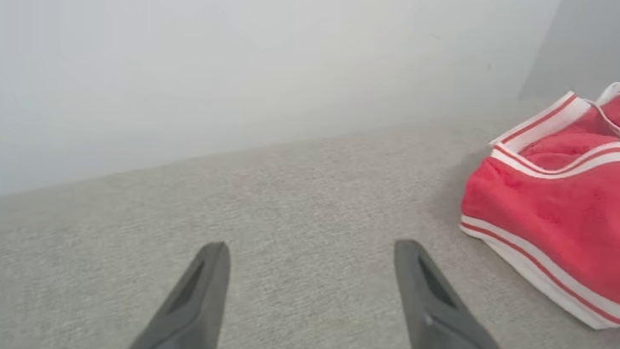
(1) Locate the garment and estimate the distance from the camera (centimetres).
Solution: (x=600, y=221), 24 cm
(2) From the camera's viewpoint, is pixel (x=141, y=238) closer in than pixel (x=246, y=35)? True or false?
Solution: True.
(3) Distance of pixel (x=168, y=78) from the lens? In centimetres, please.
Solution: 46
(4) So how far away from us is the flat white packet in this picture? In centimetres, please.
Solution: Not in this picture.
